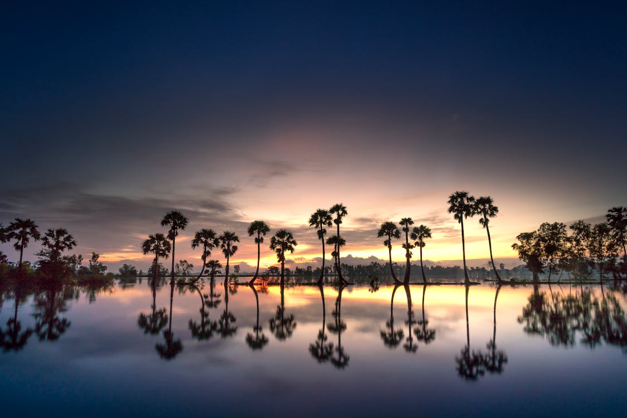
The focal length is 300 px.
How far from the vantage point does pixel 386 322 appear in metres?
16.3

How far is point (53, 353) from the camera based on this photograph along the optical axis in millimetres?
10430

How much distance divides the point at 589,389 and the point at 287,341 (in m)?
9.36

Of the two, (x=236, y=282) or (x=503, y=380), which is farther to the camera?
(x=236, y=282)

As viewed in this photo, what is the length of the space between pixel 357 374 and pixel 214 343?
6423 mm

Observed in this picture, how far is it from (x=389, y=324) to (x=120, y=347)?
12255mm

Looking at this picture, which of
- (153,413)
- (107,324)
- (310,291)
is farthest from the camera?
(310,291)

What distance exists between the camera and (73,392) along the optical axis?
7.27 m

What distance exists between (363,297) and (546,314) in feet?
51.8

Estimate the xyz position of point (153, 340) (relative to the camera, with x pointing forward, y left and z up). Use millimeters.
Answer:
(12352, 6589, -5420)

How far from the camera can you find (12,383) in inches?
306

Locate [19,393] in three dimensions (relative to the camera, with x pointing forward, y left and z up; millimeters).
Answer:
(7129, 6978, -4385)

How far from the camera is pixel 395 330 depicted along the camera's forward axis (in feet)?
46.7

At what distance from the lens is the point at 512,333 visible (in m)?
13.7

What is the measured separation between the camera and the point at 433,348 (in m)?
11.1

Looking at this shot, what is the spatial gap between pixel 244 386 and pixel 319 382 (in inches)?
75.3

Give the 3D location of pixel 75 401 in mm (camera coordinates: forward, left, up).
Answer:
(6785, 5370, -4337)

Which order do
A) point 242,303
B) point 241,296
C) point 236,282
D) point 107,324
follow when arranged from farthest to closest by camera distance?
point 236,282
point 241,296
point 242,303
point 107,324

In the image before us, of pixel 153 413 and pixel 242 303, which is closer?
pixel 153 413

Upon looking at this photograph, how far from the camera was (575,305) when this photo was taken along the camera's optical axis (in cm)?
2289

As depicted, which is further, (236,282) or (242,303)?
(236,282)

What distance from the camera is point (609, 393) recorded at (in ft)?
23.7

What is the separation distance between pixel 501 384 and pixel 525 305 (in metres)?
20.4
